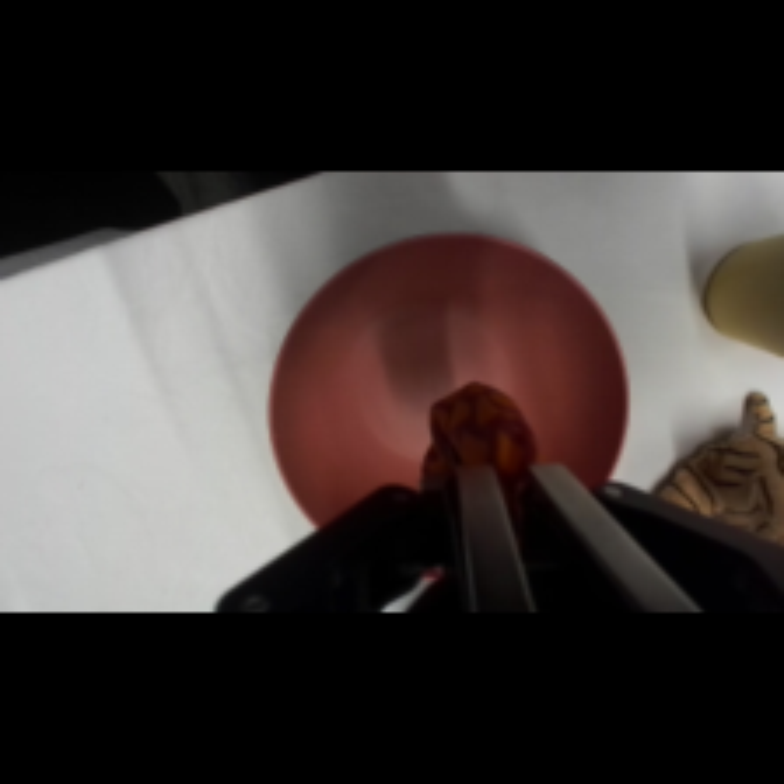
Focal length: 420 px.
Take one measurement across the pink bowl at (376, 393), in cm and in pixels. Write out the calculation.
Physical span ≈ 16.6 cm
Opposite edges: (272, 395), (618, 345)
Span in pixels = √((618 − 272)² + (395 − 345)²) = 350 px
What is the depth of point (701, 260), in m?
0.24
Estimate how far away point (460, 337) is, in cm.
25.4
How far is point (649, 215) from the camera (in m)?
0.24
